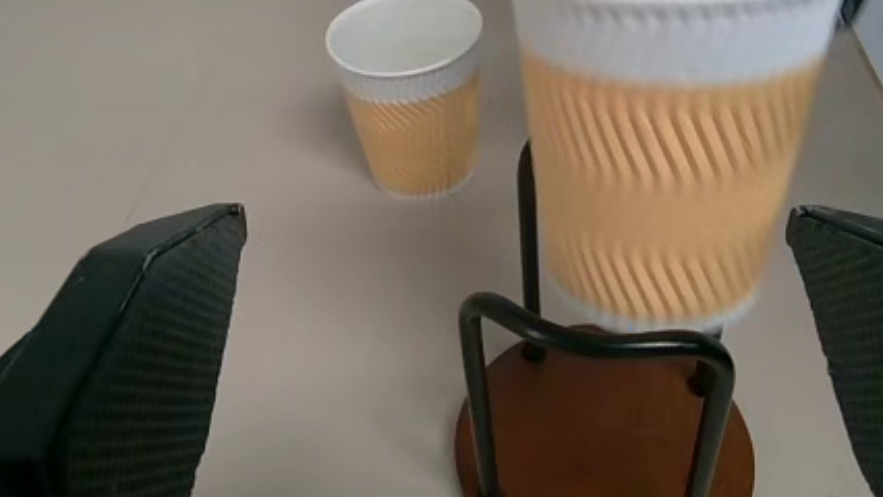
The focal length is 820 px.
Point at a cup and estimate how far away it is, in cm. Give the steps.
Pixel: (403, 50)
Endpoints: (347, 94), (477, 94)
Size in pixels = 477 - 347 = 130 px
Real size ≈ 5.7 cm
Depth = focal length * real size / size in pixels = 820 * 5.7 / 130 = 36.0 cm
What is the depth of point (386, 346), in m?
0.336
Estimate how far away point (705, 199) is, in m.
0.184
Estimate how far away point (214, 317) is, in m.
0.092
